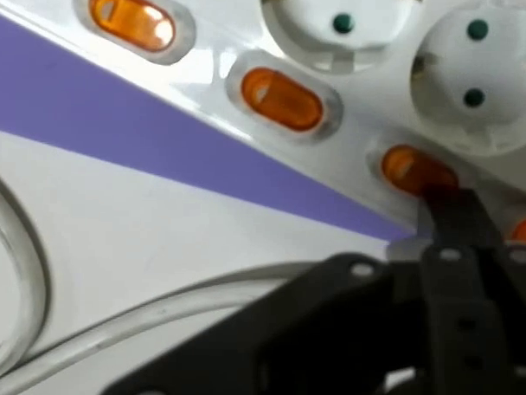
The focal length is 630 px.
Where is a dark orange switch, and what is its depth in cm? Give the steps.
Location: (410, 167)
Opposite edges: (383, 156), (440, 186)
Size in the image = √((440 - 383)² + (186 - 156)²) = 64 px
Physical size ≈ 1.7 cm
Depth = focal length × physical size / size in the image = 630 × 1.7 / 64 = 16.7 cm
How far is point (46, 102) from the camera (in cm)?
20.4
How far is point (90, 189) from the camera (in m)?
0.215
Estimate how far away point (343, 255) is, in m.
0.123
